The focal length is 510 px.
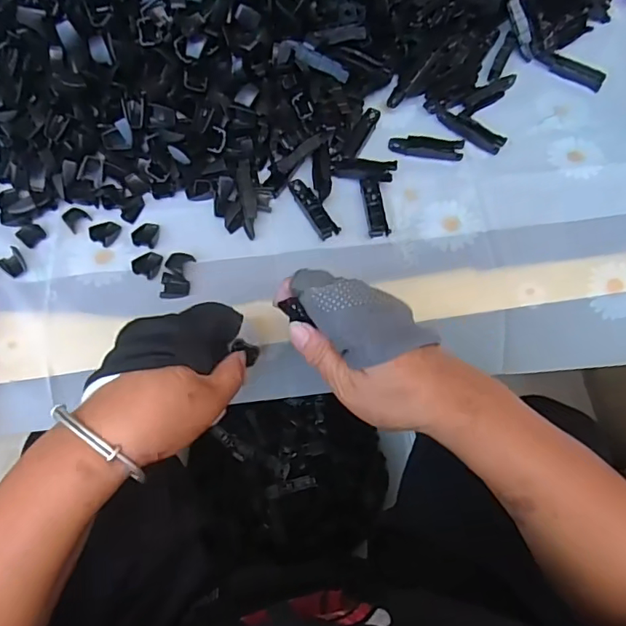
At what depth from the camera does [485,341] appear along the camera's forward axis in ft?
1.368

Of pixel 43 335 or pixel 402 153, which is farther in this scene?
pixel 402 153

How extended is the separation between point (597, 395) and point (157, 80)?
82.8 cm

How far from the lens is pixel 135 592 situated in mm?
390

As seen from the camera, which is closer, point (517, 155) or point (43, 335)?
point (43, 335)

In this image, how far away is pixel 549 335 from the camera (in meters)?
0.418

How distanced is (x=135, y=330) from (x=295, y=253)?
0.164 metres

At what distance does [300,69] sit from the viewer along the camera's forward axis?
45.4cm

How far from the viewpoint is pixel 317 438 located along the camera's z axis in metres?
0.655

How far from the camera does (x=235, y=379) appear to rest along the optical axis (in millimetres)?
327

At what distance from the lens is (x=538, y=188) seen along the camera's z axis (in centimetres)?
45.3

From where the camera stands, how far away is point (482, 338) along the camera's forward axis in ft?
1.365

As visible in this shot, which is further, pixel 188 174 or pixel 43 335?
pixel 188 174

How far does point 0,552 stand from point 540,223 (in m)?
0.441

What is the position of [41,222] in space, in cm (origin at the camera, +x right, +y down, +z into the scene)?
(-23.0, -7.6, 43.7)

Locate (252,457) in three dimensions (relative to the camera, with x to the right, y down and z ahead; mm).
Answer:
(-77, 183, 636)

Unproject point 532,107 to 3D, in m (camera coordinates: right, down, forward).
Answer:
(0.205, -0.191, 0.490)

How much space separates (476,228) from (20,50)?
16.25 inches

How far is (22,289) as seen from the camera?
409 millimetres

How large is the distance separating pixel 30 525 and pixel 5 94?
36.8 cm

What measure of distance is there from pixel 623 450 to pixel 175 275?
30.98 inches
